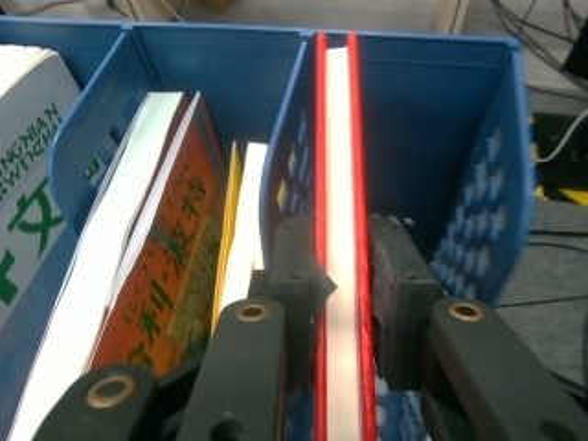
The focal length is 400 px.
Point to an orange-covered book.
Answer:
[164,276]

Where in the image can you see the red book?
(337,184)

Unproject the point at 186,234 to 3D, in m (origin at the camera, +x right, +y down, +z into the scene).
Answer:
(-0.054, 0.007, 0.202)

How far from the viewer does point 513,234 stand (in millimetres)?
125

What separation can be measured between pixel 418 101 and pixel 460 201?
0.060 m

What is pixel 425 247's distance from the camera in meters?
0.288

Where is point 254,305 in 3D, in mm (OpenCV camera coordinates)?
(-7, 16, 74)

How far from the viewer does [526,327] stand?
96.4 cm

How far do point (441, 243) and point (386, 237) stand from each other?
0.539 feet

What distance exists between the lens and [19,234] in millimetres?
205

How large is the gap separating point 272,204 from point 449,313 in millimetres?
74

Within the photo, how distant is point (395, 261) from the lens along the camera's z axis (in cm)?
8.4

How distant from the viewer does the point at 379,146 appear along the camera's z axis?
8.46 inches

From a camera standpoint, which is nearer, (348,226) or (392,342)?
(392,342)

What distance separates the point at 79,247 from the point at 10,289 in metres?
0.080

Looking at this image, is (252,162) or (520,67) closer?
(520,67)

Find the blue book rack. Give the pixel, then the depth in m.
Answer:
[482, 166], 0.175 m

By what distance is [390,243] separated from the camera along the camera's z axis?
9.2 centimetres

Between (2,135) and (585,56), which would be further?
(585,56)

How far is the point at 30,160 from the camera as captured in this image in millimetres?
203
